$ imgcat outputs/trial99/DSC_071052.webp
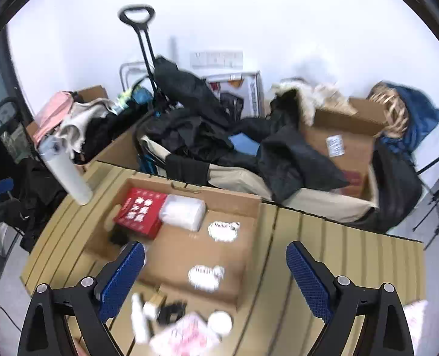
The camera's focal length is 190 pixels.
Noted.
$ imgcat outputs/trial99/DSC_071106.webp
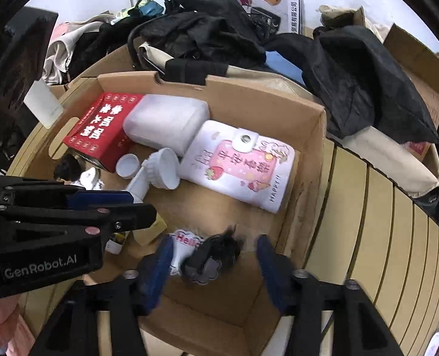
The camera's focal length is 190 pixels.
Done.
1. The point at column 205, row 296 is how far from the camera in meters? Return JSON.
{"result_m": 0.137}
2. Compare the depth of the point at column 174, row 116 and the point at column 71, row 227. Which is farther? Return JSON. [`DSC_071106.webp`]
{"result": "point at column 174, row 116"}
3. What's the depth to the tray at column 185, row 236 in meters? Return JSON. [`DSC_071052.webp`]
{"result_m": 0.363}
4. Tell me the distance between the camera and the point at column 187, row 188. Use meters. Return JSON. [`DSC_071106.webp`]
{"result_m": 0.184}
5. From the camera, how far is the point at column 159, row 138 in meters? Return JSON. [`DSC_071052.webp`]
{"result_m": 0.583}
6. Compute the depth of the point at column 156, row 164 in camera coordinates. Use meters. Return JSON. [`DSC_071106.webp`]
{"result_m": 0.158}
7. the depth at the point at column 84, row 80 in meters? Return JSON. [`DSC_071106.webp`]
{"result_m": 0.355}
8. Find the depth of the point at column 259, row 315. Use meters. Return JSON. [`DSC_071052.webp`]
{"result_m": 0.249}
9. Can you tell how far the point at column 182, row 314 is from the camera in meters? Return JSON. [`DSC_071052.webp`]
{"result_m": 0.249}
